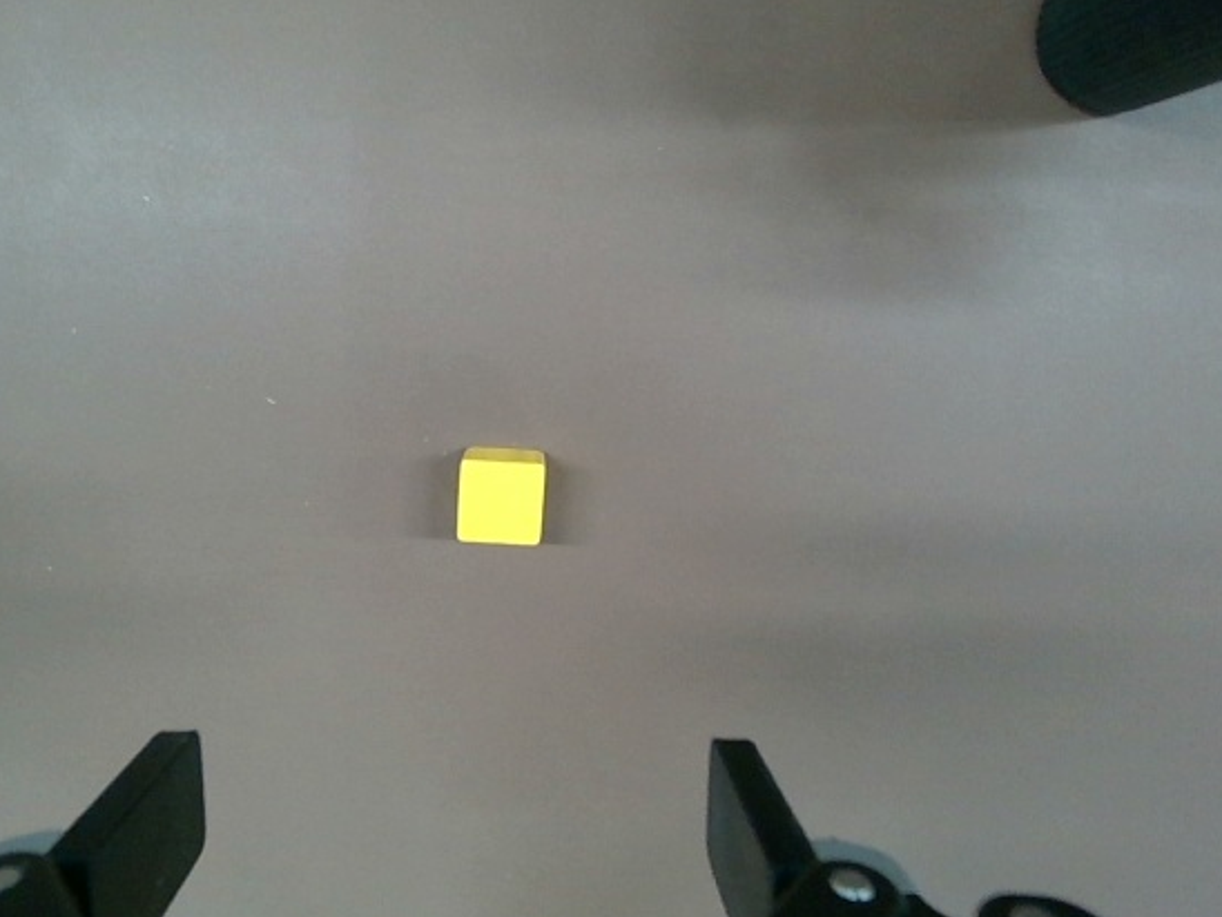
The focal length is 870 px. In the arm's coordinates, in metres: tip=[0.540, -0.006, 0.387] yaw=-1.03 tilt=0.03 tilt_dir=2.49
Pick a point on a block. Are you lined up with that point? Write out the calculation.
Block: pixel (498, 496)
Where the gripper would land: (511, 475)
Error right in the picture ≈ -0.008 m
Error up in the picture ≈ -0.013 m
Picture right, in the arm's axes = (cos(yaw), sin(yaw)) = (cos(-1.03), sin(-1.03)) = (0.515, -0.857)
Picture up, in the arm's axes = (-sin(yaw), cos(yaw)) = (0.857, 0.515)
Move = error right × picture right + error up × picture up = -0.008 × (0.515, -0.857) + (-0.013) × (0.857, 0.515) = (-0.015, 0.000) m
Target = tip + move = (0.540, -0.006) + (-0.015, 0.000) = (0.525, -0.006) m
Distance to move = √((-0.015)² + 0.000²) = 0.015 m
Lined up (within 0.02 m)? 0.015 < 0.02, so yes
